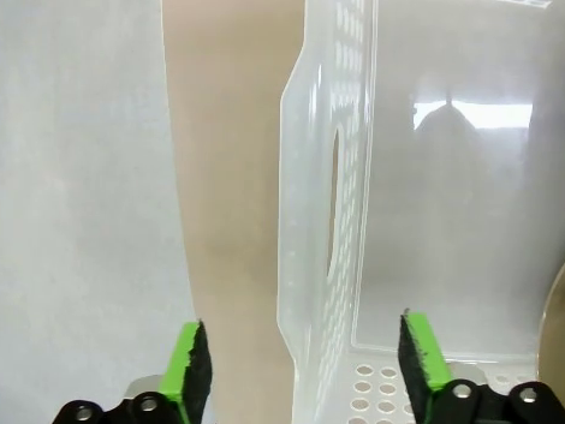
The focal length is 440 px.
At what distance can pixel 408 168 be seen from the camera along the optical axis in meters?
0.186

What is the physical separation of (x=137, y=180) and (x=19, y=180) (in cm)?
49.9

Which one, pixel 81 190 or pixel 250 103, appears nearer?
pixel 250 103

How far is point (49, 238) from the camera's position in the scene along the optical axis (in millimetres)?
1321

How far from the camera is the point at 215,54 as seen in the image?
19.2 cm

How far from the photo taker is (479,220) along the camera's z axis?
18.4 centimetres

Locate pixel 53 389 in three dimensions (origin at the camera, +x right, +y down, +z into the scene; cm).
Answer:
(-97.5, 75.7, 156.9)

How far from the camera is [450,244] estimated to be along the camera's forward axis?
7.50 inches

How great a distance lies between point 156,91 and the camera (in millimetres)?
1090

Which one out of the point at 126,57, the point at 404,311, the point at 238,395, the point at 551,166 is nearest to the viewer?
the point at 551,166

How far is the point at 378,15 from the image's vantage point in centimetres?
16.9

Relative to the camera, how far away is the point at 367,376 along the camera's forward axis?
202 mm

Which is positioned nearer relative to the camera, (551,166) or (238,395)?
(551,166)

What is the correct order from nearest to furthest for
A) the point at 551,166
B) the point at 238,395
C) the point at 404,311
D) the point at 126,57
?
1. the point at 551,166
2. the point at 404,311
3. the point at 238,395
4. the point at 126,57

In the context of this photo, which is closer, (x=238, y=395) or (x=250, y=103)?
(x=250, y=103)

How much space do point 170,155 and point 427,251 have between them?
3.325 feet

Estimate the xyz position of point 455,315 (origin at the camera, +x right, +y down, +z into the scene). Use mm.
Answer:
(85, 51, 200)

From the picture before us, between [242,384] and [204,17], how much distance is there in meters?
0.202

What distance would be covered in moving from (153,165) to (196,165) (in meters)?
0.997

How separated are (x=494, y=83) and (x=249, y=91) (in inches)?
4.30

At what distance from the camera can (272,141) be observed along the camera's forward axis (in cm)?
19.7

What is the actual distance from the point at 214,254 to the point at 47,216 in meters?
1.308

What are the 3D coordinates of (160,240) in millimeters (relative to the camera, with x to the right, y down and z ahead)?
(-349, 83, 1211)
